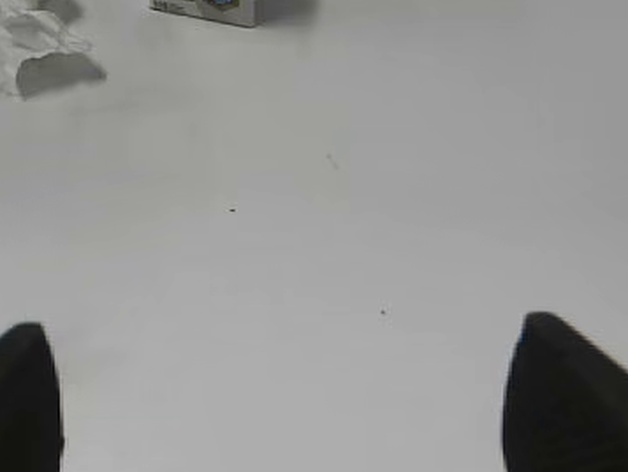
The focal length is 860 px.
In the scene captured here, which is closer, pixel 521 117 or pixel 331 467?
pixel 331 467

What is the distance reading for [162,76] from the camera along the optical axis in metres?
0.46

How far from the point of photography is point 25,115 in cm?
44.7

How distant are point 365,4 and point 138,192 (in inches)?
7.06

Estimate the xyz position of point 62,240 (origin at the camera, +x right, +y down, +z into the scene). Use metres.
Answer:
(-0.117, 0.002, 0.400)

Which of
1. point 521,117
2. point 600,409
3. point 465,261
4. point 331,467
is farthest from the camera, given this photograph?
point 521,117

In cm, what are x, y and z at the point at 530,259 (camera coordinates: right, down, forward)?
(9.7, 1.1, 39.0)

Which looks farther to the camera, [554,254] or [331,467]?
[554,254]

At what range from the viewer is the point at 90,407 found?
35.2 cm

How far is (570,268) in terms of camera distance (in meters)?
0.39

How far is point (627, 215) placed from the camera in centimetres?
40.5

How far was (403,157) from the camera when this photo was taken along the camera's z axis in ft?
1.40

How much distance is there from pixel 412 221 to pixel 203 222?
98mm

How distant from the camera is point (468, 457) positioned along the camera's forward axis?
13.30 inches

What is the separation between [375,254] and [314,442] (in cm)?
9.3

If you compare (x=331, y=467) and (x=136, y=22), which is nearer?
(x=331, y=467)

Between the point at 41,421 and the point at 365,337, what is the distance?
0.867ft

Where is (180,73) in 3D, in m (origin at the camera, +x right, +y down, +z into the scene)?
(-0.072, -0.088, 0.464)

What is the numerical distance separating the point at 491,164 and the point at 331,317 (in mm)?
117

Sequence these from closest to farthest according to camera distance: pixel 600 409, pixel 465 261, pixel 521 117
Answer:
pixel 600 409, pixel 465 261, pixel 521 117

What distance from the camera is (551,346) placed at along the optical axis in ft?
0.36

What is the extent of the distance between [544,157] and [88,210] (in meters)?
0.22

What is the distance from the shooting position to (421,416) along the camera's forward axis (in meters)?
0.35
